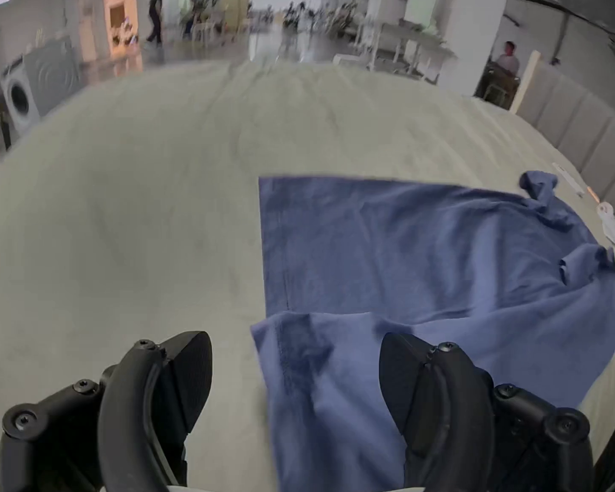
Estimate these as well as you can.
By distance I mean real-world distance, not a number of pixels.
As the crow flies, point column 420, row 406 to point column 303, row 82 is 23.6 inches.
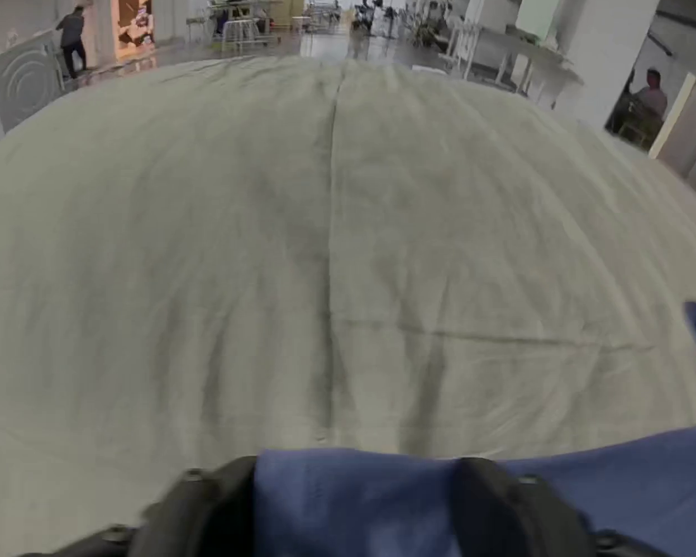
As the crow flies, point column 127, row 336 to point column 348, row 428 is 4.1 inches.
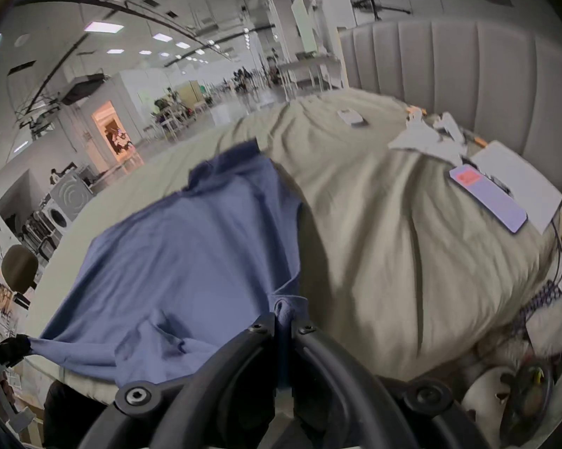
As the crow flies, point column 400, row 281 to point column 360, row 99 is 30.7 inches.
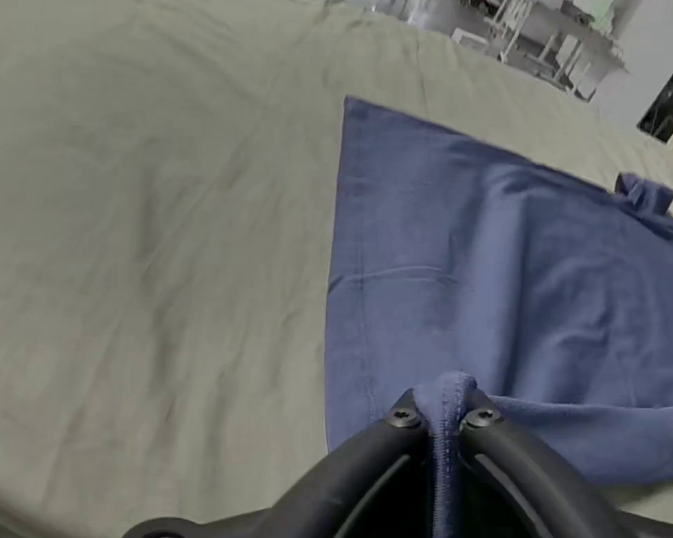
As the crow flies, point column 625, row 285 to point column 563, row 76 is 176.2 inches.
